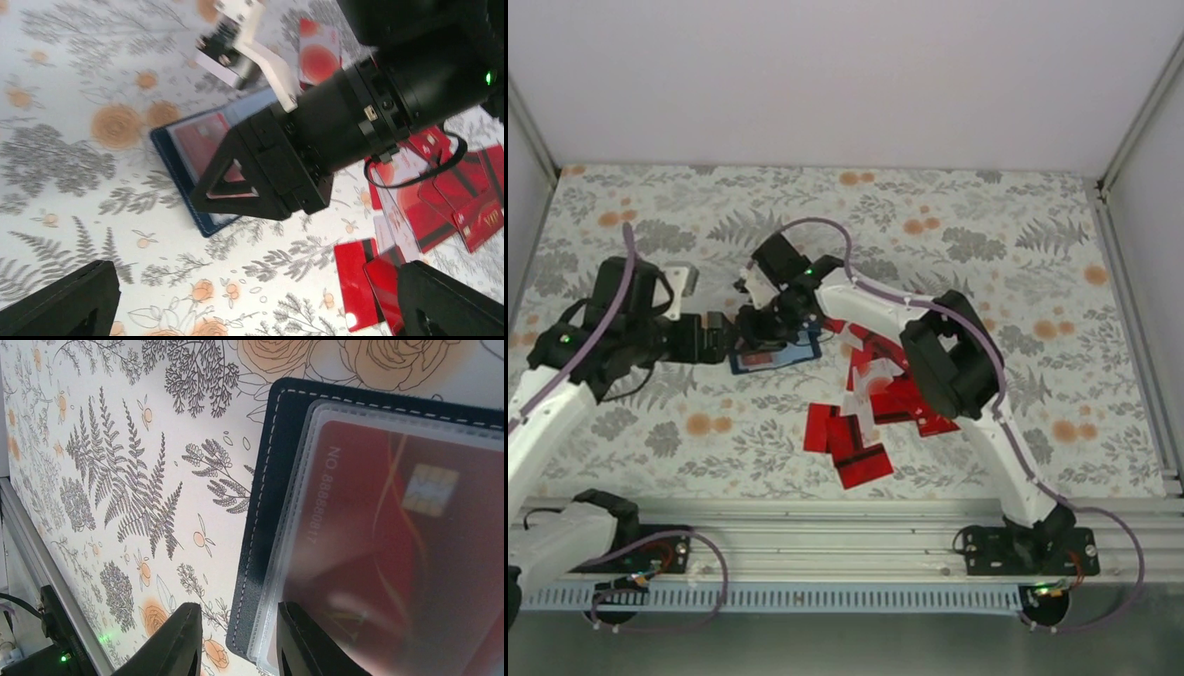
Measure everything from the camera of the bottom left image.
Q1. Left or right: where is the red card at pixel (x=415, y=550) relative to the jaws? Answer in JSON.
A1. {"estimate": "right"}

